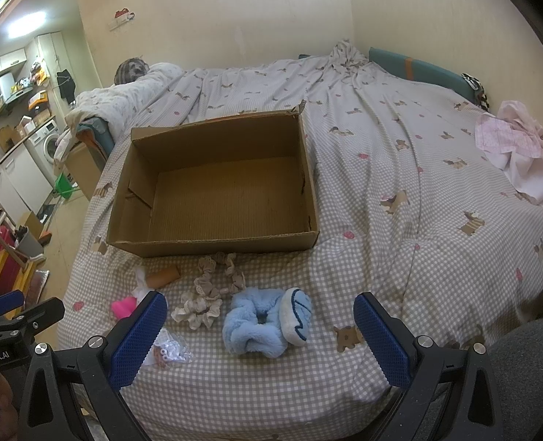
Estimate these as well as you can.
Given 19 cm, is pixel (85, 320) nearer the camera than that? Write 1 for yes and 0 for no.
0
How far from the camera would you say pixel (262, 108) is? [centimeters] Reply in plain English.
Pixel (262, 108) is at a depth of 70.3 cm.
Has pixel (316, 192) got more than 58 cm of space between it and the camera? Write 1 for yes and 0 for no.
0
How far away from the viewer does pixel (139, 235) sit? [centimeters] Reply in plain English.
The z-distance from the camera to pixel (139, 235) is 33.1 cm.
60 cm — is pixel (300, 48) closer than that to the camera? Write 1 for yes and 0 for no.
0
